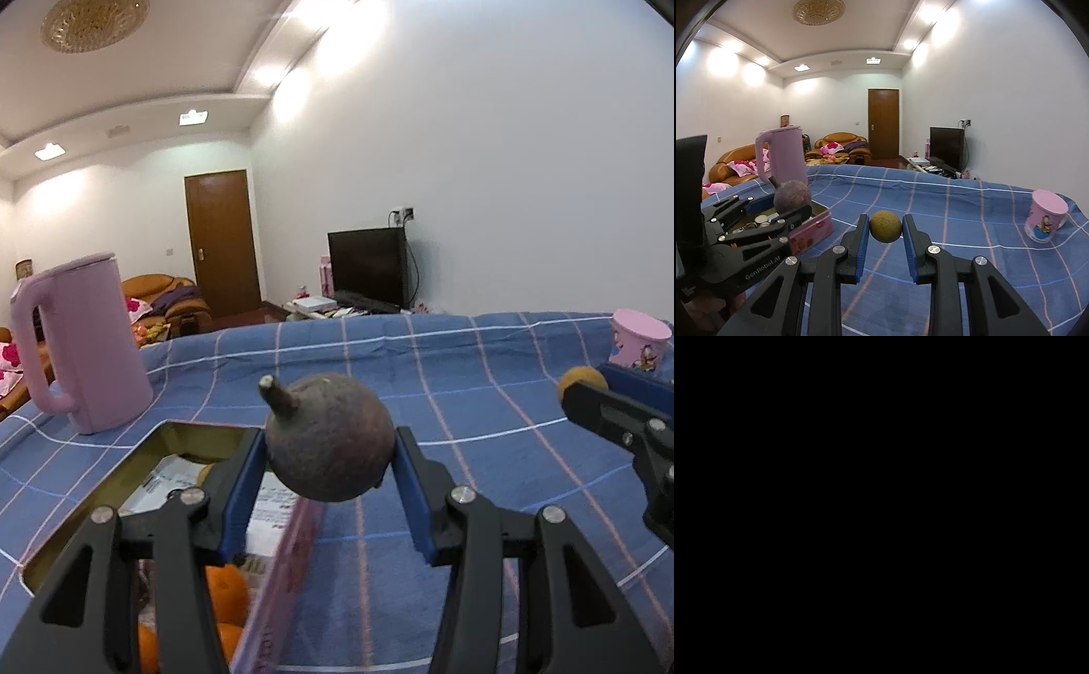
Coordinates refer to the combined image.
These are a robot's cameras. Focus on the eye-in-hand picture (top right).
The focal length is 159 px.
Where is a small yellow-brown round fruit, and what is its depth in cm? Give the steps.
Location: (885, 225)
Edge pixels: (885, 210), (885, 243)
Size in pixels = 243 - 210 = 33 px
True size ≈ 2.5 cm
Distance = focal length · true size / size in pixels = 159 · 2.5 / 33 = 12.0 cm
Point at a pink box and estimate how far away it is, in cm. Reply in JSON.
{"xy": [813, 229], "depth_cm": 23.7}
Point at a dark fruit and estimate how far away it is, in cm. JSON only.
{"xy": [791, 196], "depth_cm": 15.1}
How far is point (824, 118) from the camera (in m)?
3.960
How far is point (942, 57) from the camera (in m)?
1.669
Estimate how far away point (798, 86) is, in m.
3.569
